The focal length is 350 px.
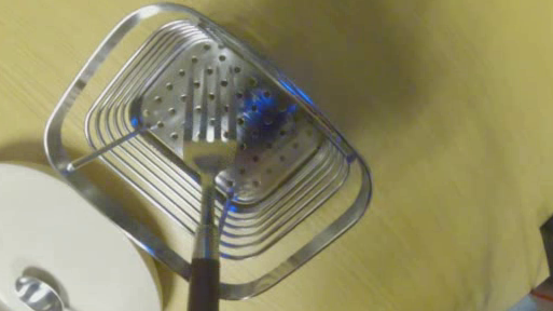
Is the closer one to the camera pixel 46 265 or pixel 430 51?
pixel 430 51

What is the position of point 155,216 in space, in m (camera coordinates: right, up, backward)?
(-0.077, -0.044, -0.212)

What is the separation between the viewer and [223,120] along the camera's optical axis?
0.642 feet

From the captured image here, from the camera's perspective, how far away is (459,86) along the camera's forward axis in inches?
7.69

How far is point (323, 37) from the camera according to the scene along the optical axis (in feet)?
0.623

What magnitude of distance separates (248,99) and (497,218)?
0.190 meters

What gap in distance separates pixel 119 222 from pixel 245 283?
3.79 inches

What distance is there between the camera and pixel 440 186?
0.208 meters

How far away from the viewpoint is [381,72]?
0.194 metres

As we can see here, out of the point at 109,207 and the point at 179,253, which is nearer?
the point at 109,207

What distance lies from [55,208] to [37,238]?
0.038 m

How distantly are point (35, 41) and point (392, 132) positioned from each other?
0.234 metres

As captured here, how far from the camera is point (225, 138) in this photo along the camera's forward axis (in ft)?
0.643

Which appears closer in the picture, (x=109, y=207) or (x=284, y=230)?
(x=109, y=207)

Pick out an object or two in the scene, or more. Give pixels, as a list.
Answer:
- wire cutlery holder (321,218)

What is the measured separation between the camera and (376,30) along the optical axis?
0.620 ft

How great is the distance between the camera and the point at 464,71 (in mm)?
193

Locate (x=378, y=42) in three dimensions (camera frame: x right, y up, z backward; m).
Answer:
(0.061, 0.076, -0.190)
